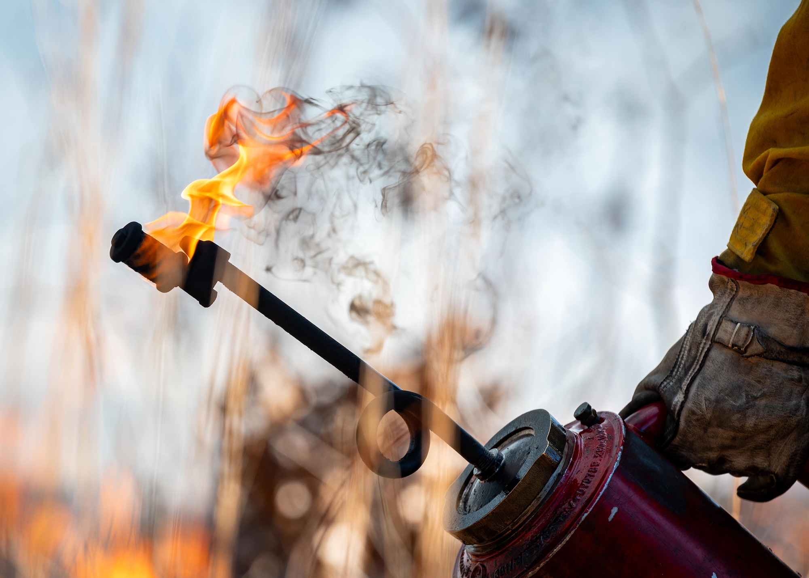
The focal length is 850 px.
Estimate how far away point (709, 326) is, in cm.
62.3
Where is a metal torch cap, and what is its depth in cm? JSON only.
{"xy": [509, 482], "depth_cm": 55.7}
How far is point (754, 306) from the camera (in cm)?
61.0
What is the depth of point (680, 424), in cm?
60.5
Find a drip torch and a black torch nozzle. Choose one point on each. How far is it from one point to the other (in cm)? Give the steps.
Drip torch: at (517, 470), depth ≈ 55.8 cm
Black torch nozzle: at (310, 335), depth ≈ 51.6 cm
Offset across the image ≈ 16.1 cm
Depth offset = 55.8 - 51.6 = 4.2 cm
Total distance = √(offset across the image² + depth offset²) = √(16.1² + 4.2²) = 16.6 cm
